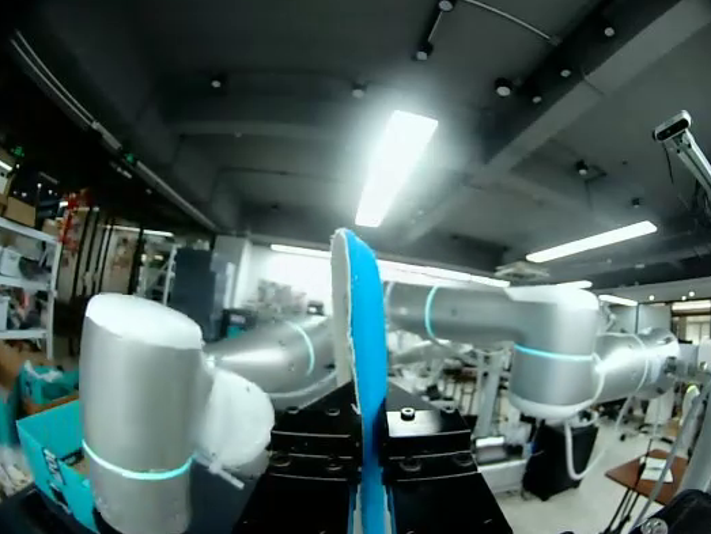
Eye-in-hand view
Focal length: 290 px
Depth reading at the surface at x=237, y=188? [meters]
Approximately 4.45 metres
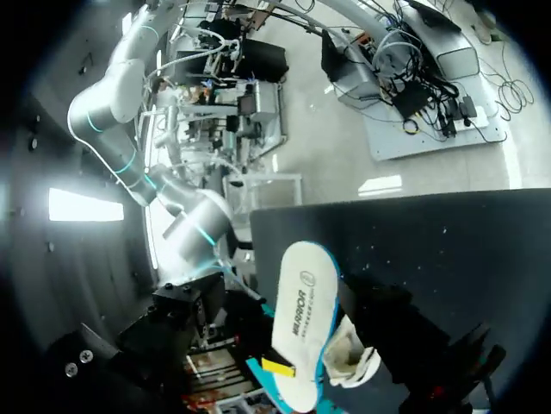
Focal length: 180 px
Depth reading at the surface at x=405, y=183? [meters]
Approximately 0.81 metres
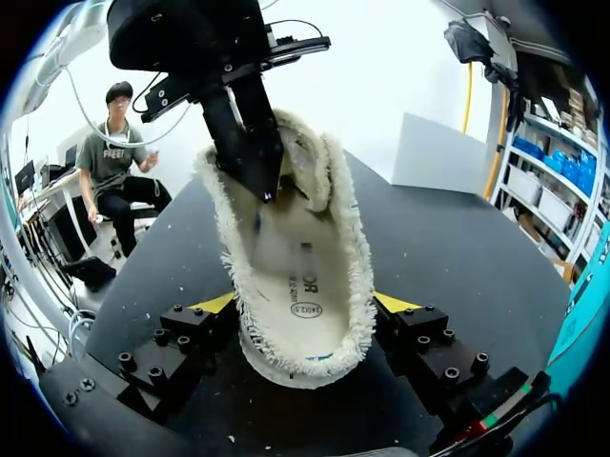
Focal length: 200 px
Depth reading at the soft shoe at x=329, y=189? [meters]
Approximately 0.12 metres
